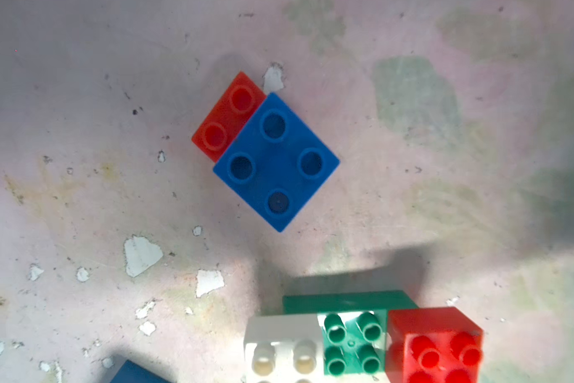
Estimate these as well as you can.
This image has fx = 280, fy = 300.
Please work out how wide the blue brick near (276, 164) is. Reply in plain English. The blue brick near (276, 164) measures 3.1 cm across.
